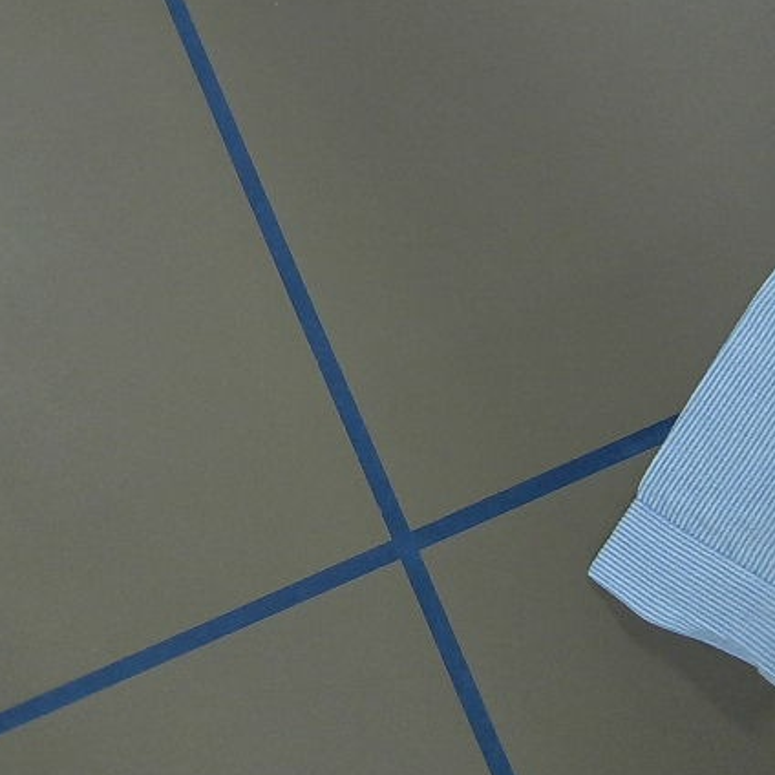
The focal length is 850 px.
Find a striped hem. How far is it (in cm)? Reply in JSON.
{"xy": [690, 589], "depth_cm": 38.8}
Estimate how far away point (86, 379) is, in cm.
45.6
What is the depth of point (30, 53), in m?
0.489
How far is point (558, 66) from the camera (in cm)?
44.5
